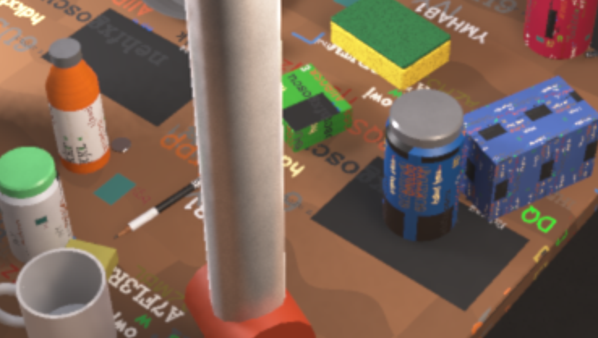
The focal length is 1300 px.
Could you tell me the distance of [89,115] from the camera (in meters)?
1.280

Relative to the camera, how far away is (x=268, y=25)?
83.0cm

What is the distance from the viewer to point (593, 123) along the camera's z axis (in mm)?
1255

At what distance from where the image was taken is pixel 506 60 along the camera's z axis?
143.9 centimetres

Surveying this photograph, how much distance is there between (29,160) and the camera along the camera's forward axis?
46.89 inches

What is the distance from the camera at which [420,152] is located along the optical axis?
3.835ft

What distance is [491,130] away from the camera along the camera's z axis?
1.247 meters

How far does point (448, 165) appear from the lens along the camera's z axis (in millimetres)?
1185
